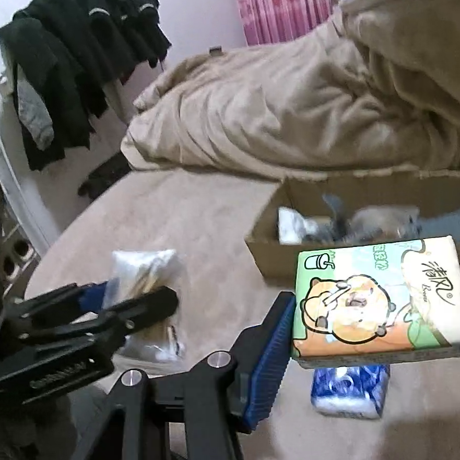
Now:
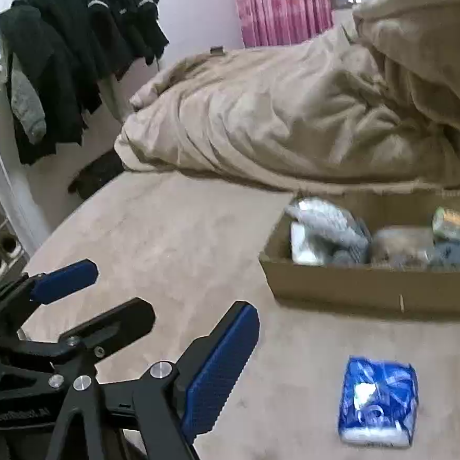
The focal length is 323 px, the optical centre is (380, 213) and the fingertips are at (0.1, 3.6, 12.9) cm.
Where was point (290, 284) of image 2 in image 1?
[275, 263]
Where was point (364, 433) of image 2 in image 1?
[335, 402]
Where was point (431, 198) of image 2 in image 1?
[409, 179]
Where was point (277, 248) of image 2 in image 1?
[264, 231]
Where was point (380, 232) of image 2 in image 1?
[359, 213]
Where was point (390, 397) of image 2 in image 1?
[360, 368]
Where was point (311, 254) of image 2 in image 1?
[295, 235]
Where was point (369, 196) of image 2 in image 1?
[350, 179]
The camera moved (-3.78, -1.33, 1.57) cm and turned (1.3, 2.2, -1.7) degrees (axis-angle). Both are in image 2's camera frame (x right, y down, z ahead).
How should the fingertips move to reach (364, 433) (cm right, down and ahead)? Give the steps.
Match in image 1: (335, 402)
Lens distortion: too large to triangulate
Estimated depth: about 20.4 cm
Right of the camera: about -1.2 cm
Down from the camera: about 16.8 cm
Offset = (right, down, depth) - fingertips = (-1.2, 16.8, 20.4) - (0.1, 3.6, 12.9) = (-1.3, 13.2, 7.5) cm
Between the fingers? no
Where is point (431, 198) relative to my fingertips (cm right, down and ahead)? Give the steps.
Match in image 1: (409, 179)
Lens distortion: small
Without the rotation = (409, 179) rotated by (-1.3, -2.2, 1.7) degrees = (397, 187)
Disparity in x = 397 - 431 = -34 px
Pixels from centre = 397 - 380 = 17 px
Depth = (focal length * move right - pixels from centre * move ahead) / disparity = (323 * (-3.78) - 17 * 1.57) / (-34) = (-1220.94 - 26.69) / (-34) = -1247.63 / (-34) = 36.7 cm
Right of the camera = (x - centre x) * depth / focal length = (431 - 380) * 36.7 / 323 = 5.8 cm
Down from the camera = (y - centre y) * depth / focal length = (198 - 213) * 36.7 / 323 = -1.7 cm
Offset = (right, down, depth) - fingertips = (5.8, -1.7, 36.7) - (0.1, 3.6, 12.9) = (5.7, -5.3, 23.8) cm
Between the fingers? no
